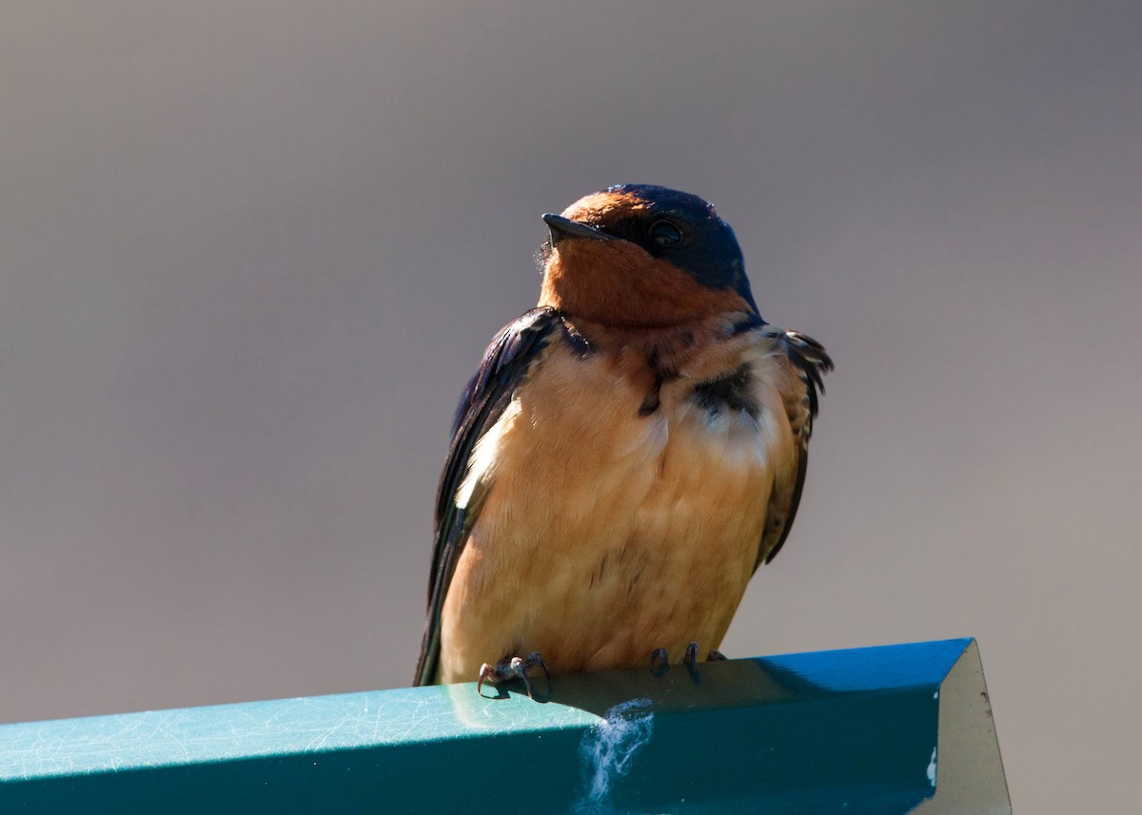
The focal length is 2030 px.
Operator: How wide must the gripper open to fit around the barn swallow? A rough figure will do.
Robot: 56 mm
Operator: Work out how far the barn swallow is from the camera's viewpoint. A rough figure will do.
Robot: 312 mm
